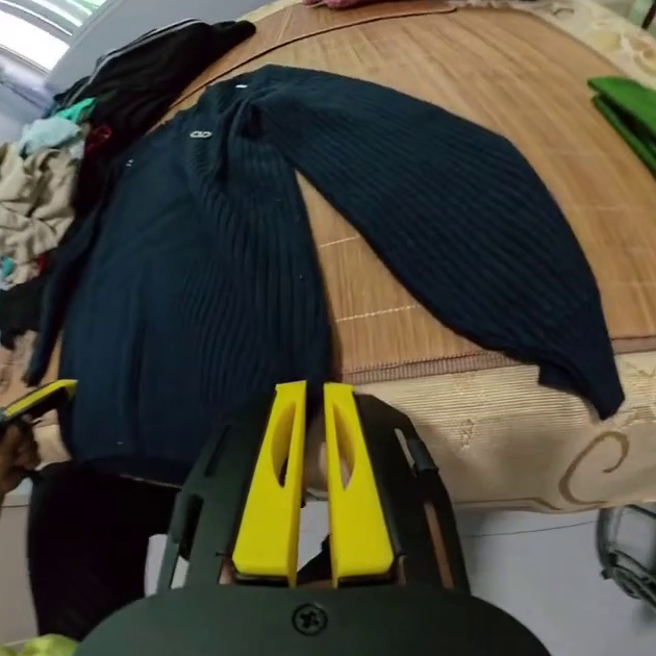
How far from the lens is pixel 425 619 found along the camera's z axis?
1.30 inches

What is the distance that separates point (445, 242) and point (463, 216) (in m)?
0.03

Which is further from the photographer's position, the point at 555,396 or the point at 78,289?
the point at 78,289

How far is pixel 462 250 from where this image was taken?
0.618 ft

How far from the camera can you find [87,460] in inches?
12.88

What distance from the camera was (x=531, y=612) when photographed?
0.40 m

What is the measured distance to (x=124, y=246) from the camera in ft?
1.33

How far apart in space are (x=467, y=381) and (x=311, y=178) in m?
0.23

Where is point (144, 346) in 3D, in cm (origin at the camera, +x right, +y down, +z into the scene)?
(-21.2, 1.2, 29.6)

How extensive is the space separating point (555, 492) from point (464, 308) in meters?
0.17

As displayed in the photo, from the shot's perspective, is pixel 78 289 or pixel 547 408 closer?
pixel 547 408

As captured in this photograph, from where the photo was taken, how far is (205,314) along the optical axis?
0.27 metres

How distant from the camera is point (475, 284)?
0.18 m

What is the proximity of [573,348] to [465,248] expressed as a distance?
0.10m

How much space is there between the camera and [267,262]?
0.820 feet

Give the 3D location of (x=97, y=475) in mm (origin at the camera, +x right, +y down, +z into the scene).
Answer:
(-412, 236, 362)

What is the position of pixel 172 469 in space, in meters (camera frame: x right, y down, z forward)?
(-0.164, 0.139, 0.248)

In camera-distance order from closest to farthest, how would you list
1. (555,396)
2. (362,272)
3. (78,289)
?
(555,396) < (362,272) < (78,289)

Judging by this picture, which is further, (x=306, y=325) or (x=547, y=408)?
(x=306, y=325)

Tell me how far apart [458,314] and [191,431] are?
0.24 metres

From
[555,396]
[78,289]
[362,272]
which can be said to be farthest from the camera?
[78,289]

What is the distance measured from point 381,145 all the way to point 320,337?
0.20m

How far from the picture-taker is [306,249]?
0.794 feet
